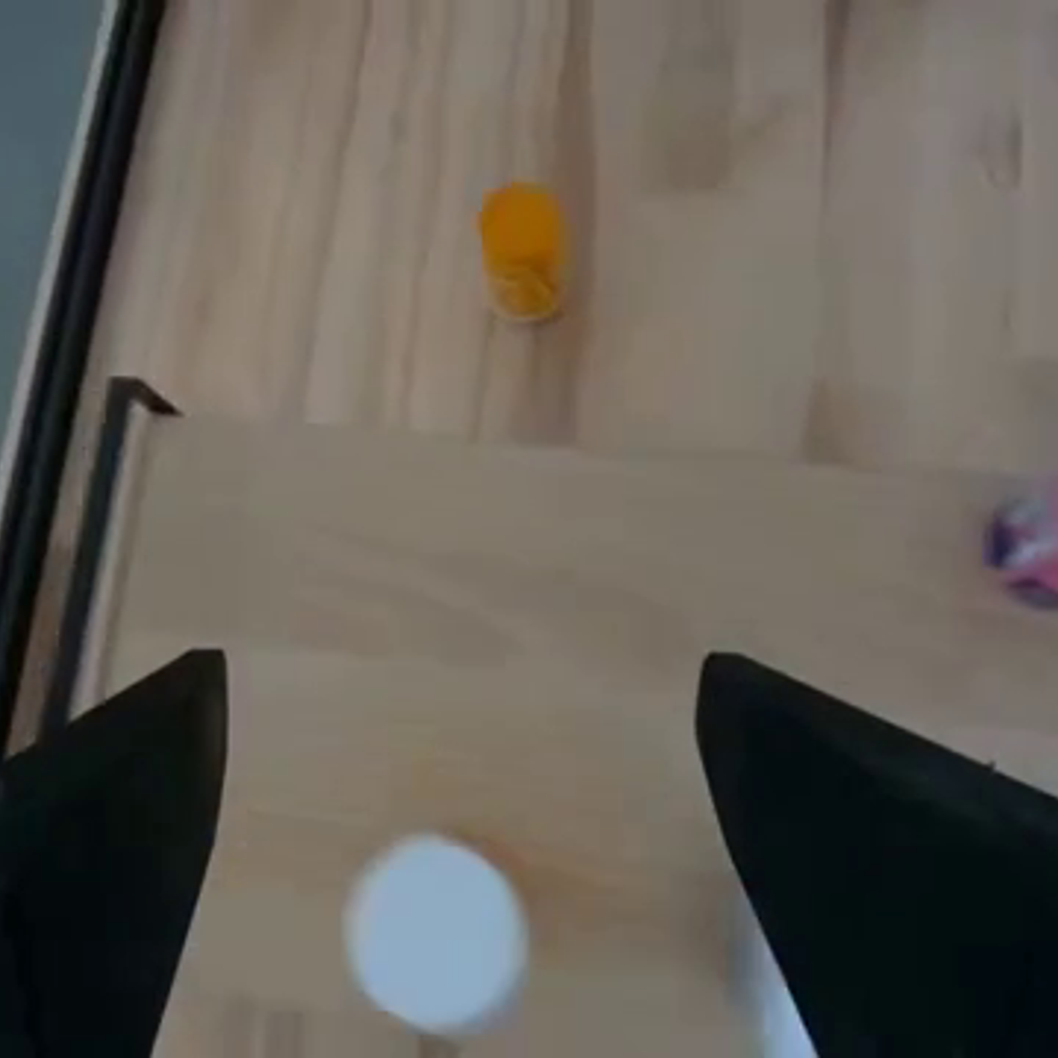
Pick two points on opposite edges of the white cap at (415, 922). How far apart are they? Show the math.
Actual size ≈ 4.5 cm
Endpoints: (356, 890), (518, 980)
Size in pixels = √((518 − 356)² + (980 − 890)²) = 185 px
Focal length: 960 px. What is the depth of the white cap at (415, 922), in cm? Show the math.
Distance = focal length × actual size / size in pixels = 960 × 4.5 / 185 = 23.4 cm
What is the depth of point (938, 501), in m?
0.304
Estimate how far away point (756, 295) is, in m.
0.482
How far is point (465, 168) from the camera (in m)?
0.526
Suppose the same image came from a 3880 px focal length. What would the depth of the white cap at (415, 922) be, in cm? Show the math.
Distance = focal length × actual size / size in pixels = 3880 × 4.5 / 185 = 94.4 cm
